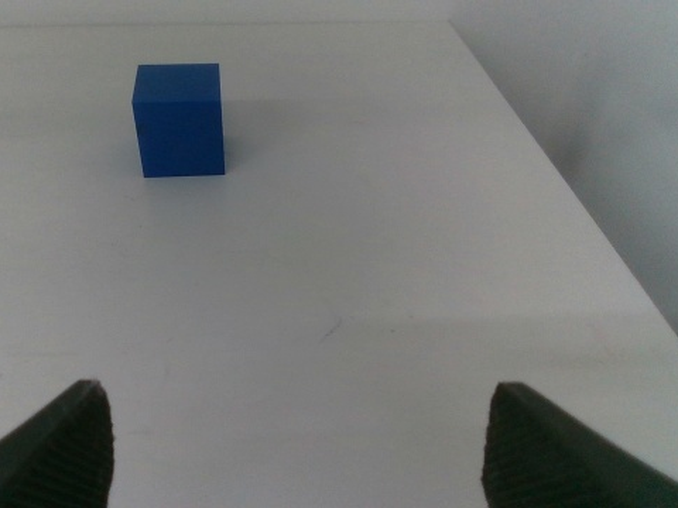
Q: lateral offset of the blue cube from the end effector's fingertips. Round it. -> 6 centimetres to the left
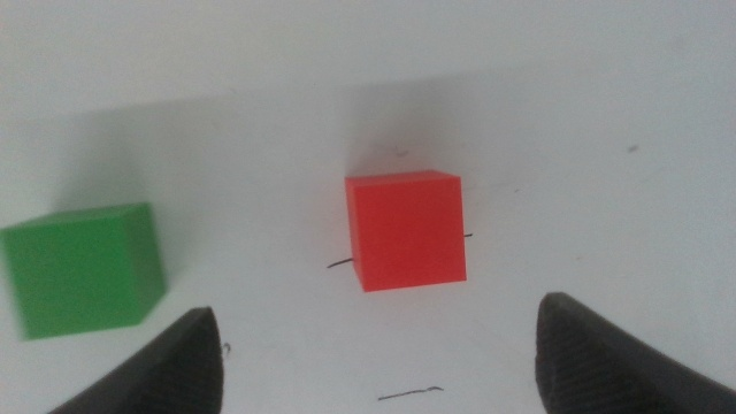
Q: lateral offset of the red cube @ (405, 230) from the end effector's fingertips. Round it. -> 1 centimetre to the right
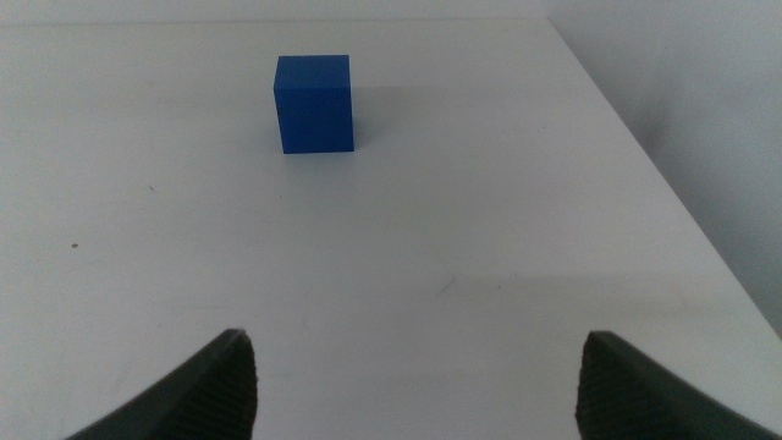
Q: lateral offset of the blue cube from the end effector's fingertips. Round it. -> 6 centimetres to the left
